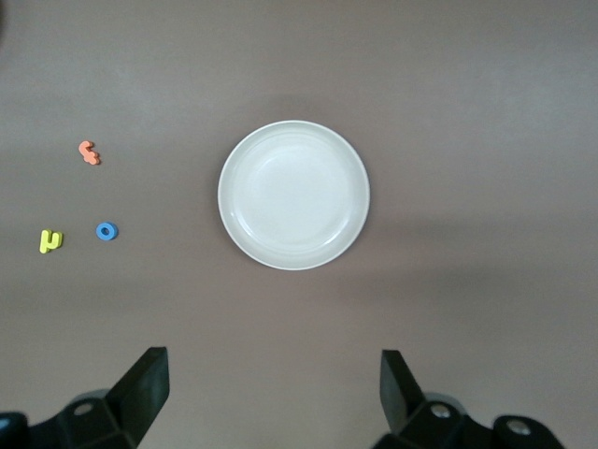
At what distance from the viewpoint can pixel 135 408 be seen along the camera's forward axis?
120mm

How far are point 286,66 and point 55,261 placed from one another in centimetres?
42.3

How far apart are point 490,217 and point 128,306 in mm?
539

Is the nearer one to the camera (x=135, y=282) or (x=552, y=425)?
(x=135, y=282)

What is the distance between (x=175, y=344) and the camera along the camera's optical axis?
542 millimetres

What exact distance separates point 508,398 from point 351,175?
17.22 inches

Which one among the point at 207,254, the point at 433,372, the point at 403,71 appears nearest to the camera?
the point at 403,71

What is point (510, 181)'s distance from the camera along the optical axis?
19.73 inches

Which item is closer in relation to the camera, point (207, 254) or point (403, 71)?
point (403, 71)

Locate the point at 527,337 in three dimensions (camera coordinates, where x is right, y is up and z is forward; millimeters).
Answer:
(346, -170, 548)

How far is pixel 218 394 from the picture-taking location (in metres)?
0.560

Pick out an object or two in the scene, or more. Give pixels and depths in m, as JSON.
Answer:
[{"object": "beige plate", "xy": [293, 195], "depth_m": 0.496}]

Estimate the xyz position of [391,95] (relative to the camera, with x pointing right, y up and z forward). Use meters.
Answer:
(0.118, 0.172, 0.476)

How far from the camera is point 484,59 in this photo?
469 mm

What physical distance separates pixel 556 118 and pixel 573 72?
6.0cm

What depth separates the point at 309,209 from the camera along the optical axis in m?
0.500

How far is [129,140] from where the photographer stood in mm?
481

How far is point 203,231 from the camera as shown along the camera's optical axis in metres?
0.509
